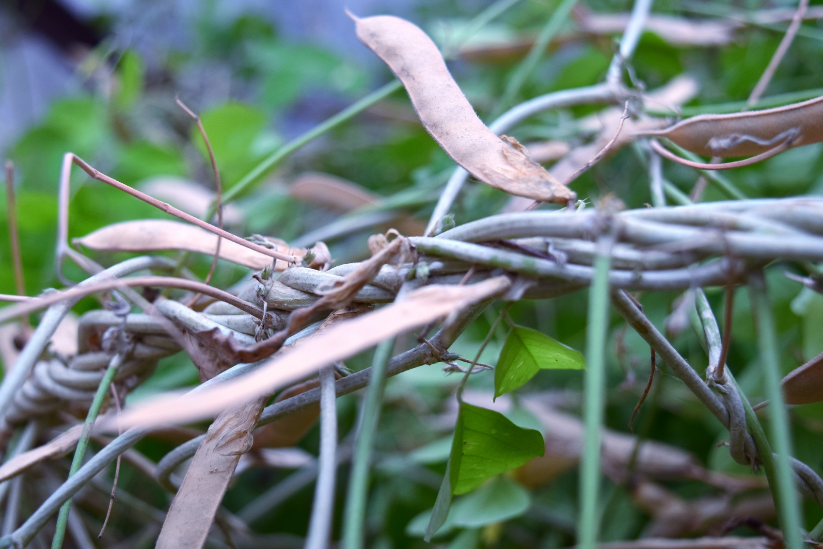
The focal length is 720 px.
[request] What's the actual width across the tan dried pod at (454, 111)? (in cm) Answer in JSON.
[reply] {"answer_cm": 0.9}
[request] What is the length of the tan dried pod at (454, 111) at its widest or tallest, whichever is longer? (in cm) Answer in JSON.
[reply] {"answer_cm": 5.1}
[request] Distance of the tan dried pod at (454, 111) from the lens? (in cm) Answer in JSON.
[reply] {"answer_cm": 13.6}
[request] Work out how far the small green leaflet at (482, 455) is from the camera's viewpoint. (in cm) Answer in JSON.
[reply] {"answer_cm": 14.6}
